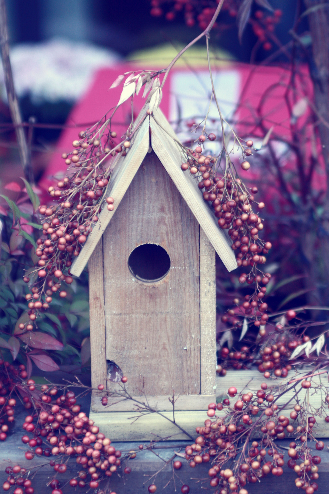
What's the depth to pixel 159,213? (Unit: mm)
Answer:
about 614mm
How far into the scene is the roof plank seen at 177,175, counting from the camera? (Unit: mm)
Answer:
about 577mm
Find the distance between the birdhouse seen at 155,290 and the berry cluster seen at 72,214. (Unit: mm)
Answer:
about 108mm
camera to the berry cluster seen at 72,214 distance pls
(Unit: mm)
Answer:
about 582mm
I'd like the distance from the camera to the wooden base board seen at 153,402. (Unit: mm)
Answer:
about 645mm
